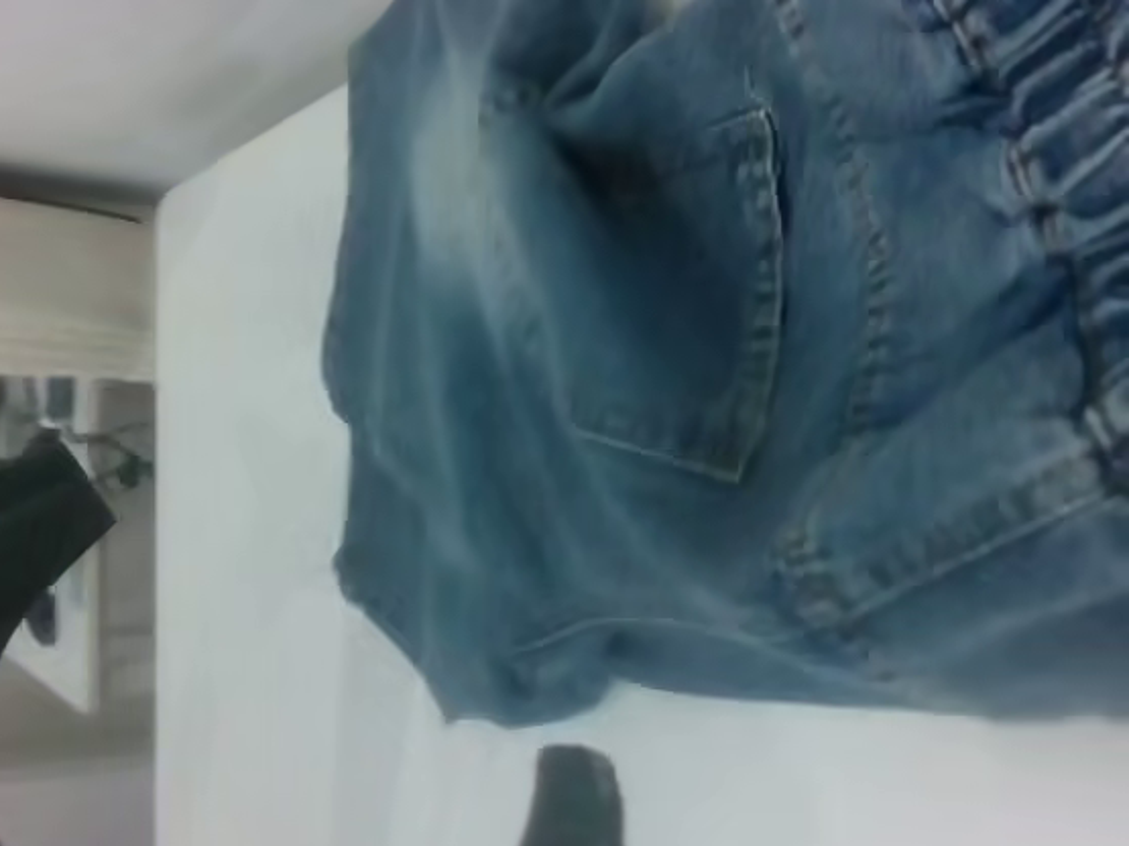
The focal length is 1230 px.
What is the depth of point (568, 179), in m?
0.38
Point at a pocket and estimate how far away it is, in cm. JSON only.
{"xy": [670, 356], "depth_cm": 34.5}
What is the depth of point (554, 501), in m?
0.42
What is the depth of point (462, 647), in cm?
47.6
